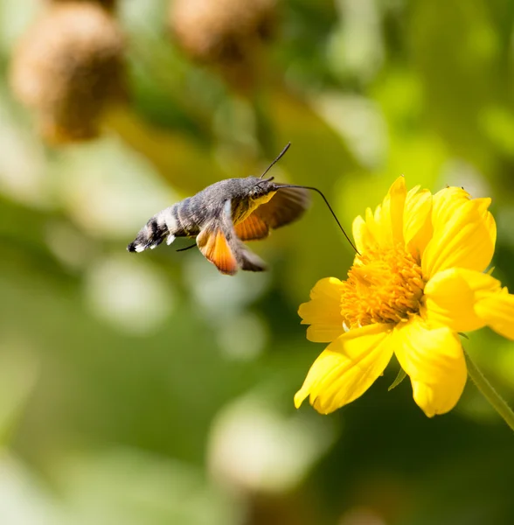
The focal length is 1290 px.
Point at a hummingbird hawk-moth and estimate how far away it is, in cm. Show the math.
Position in the image: (228, 220)
Edge pixels: (127, 248), (322, 195)
Span in the image = sqrt((322 - 127)^2 + (248 - 195)^2) = 202 px
Actual span ≈ 4.2 cm
Depth = focal length * actual span / span in the image = 1290 * 4.2 / 202 = 26.8 cm
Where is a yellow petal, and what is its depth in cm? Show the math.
Position in the image: (346, 368)
Edge pixels: (296, 407), (391, 327)
Span in the image = sqrt((391 - 296)^2 + (407 - 327)^2) = 124 px
Actual span ≈ 2.4 cm
Depth = focal length * actual span / span in the image = 1290 * 2.4 / 124 = 25.0 cm
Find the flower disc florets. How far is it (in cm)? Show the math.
Position in the image: (381, 288)
Edge pixels: (343, 318), (415, 260)
Span in the image = sqrt((415 - 343)^2 + (318 - 260)^2) = 92 px
Actual span ≈ 1.9 cm
Depth = focal length * actual span / span in the image = 1290 * 1.9 / 92 = 26.6 cm
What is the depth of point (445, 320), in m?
0.242
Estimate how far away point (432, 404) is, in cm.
23.0
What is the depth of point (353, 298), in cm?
27.4
